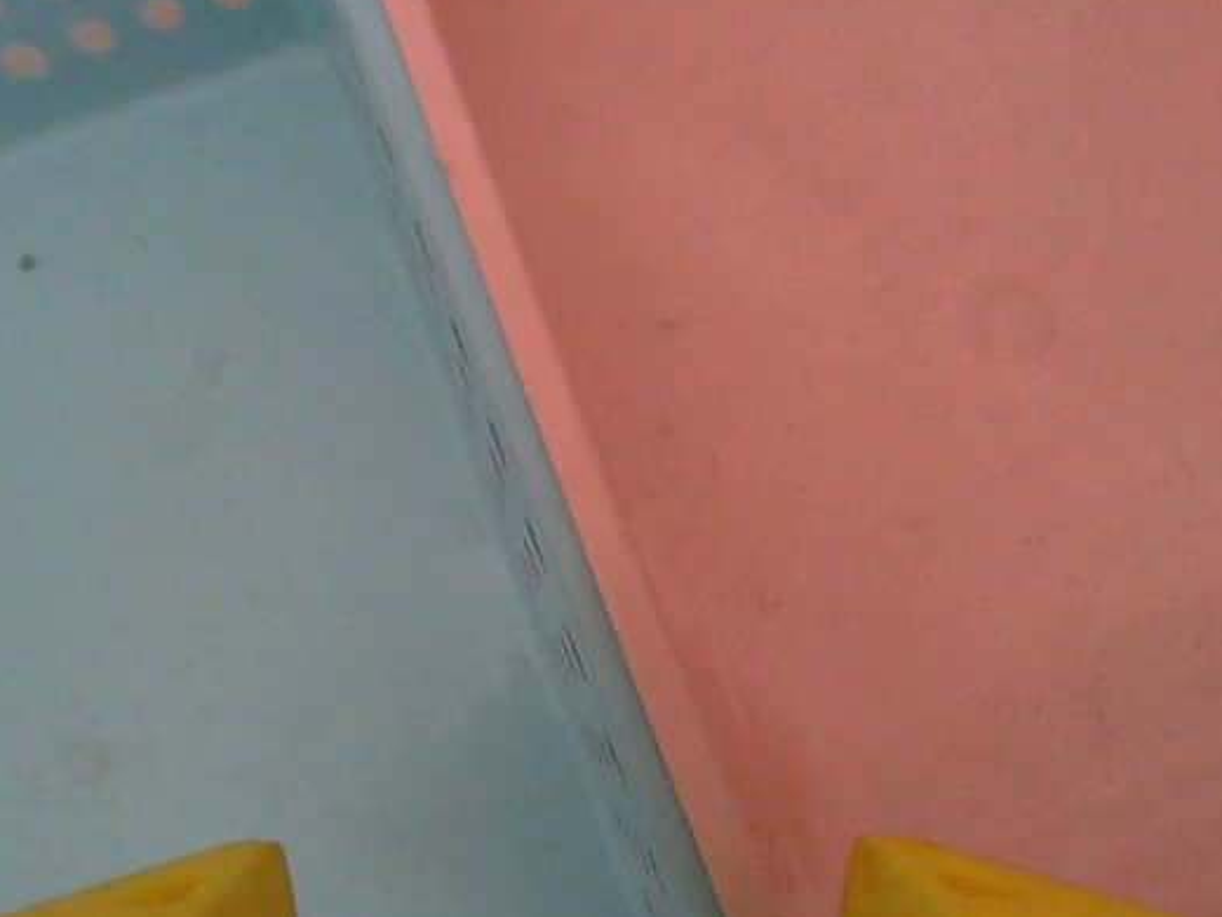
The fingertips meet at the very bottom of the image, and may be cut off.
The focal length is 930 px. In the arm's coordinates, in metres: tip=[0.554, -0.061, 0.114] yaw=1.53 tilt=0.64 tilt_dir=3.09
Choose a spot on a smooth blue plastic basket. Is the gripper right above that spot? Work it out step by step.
Smooth blue plastic basket: pixel (118, 492)
Spot straight below the gripper: (562, 800)
Offset right in the picture ≈ -0.092 m
Offset up in the picture ≈ 0.063 m
Picture right, in the arm's axes = (cos(yaw), sin(yaw)) = (cos(1.53), sin(1.53)) = (0.041, 0.999)
Picture up, in the arm's axes = (-sin(yaw), cos(yaw)) = (-0.999, 0.041)
Move = offset right × picture right + offset up × picture up = -0.092 × (0.041, 0.999) + 0.063 × (-0.999, 0.041) = (-0.067, -0.089) m
Target = tip + move = (0.554, -0.061) + (-0.067, -0.089) = (0.487, -0.150) m
Distance to move = √((-0.067)² + (-0.089)²) = 0.111 m
Lined up (within 0.02 m)? 0.111 ≥ 0.02, so no
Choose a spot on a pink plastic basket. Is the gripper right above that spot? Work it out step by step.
Pink plastic basket: pixel (938, 396)
Spot straight below the gripper: (562, 800)
Offset right in the picture ≈ 0.082 m
Offset up in the picture ≈ 0.082 m
Picture right, in the arm's axes = (cos(yaw), sin(yaw)) = (cos(1.53), sin(1.53)) = (0.041, 0.999)
Picture up, in the arm's axes = (-sin(yaw), cos(yaw)) = (-0.999, 0.041)
Move = offset right × picture right + offset up × picture up = 0.082 × (0.041, 0.999) + 0.082 × (-0.999, 0.041) = (-0.079, 0.085) m
Target = tip + move = (0.554, -0.061) + (-0.079, 0.085) = (0.475, 0.024) m
Distance to move = √((-0.079)² + 0.085²) = 0.116 m
Lined up (within 0.02 m)? 0.116 ≥ 0.02, so no
